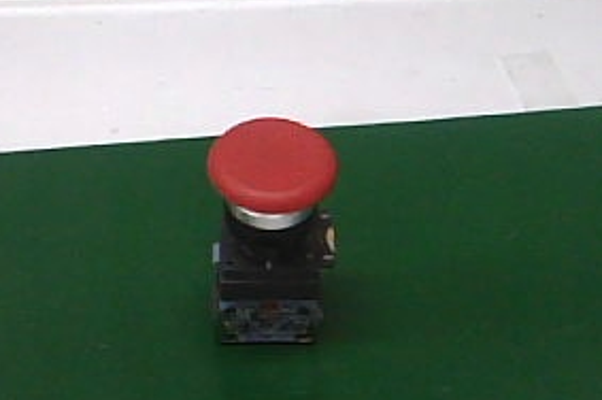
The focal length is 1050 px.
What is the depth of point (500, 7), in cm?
60.7
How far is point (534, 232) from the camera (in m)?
0.395
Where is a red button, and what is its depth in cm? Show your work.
Location: (273, 164)
Edges: (207, 164), (337, 164)
Size in pixels = 337 - 207 = 130 px
Physical size ~ 3.9 cm
Distance = focal length * physical size / size in pixels = 1050 * 3.9 / 130 = 31.5 cm
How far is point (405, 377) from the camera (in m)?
0.348
